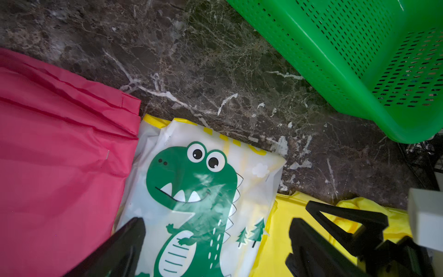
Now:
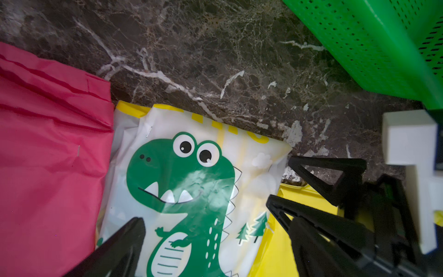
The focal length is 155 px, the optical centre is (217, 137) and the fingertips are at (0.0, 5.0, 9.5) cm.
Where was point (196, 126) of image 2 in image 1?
[207, 137]
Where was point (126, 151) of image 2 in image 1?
[147, 155]
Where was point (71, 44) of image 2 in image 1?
[98, 69]
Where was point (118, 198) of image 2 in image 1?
[137, 196]
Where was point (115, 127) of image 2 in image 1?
[139, 136]
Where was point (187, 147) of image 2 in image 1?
[198, 154]
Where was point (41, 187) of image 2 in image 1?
[73, 184]
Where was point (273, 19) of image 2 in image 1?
[260, 55]
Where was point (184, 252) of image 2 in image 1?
[189, 251]
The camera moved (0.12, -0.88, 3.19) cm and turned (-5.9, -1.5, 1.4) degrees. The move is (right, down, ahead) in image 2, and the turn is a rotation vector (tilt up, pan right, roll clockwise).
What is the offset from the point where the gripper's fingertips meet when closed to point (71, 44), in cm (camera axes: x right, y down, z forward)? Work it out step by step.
In image 1: (98, 69)
Lens distortion: small
With the camera's turn undone = (98, 69) rotated by (5.9, 1.5, -1.4) degrees = (97, 54)
Shift in x = 97 − 71 = 26 px
Pixels from centre = 97 − 217 = -120 px
Depth = (focal length × move right − pixels from centre × move ahead) ÷ shift = (155 × 0.12 − (-120) × 3.19) ÷ 26 = (18.6 − (-382.8)) ÷ 26 = 401.4 ÷ 26 = 15.4 cm
Right of the camera ≈ -14.5 cm
Down from the camera ≈ -8.6 cm
Offset = (right, down, depth) − fingertips = (-14.5, -8.6, 15.4) − (0.0, 5.0, 9.5) = (-14.5, -13.6, 5.9) cm
If I closed now, would that point be between the fingertips? no
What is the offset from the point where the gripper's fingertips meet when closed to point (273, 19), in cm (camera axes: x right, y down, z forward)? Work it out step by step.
In image 1: (260, 55)
Lens distortion: small, but non-square pixels can throw off triangulation
Depth by eye ≈ 18.5 cm
Right of the camera ≈ 6.7 cm
Down from the camera ≈ -13.2 cm
Offset = (right, down, depth) − fingertips = (6.7, -13.2, 18.5) − (0.0, 5.0, 9.5) = (6.7, -18.2, 9.0) cm
If I closed now, would that point be between the fingertips? no
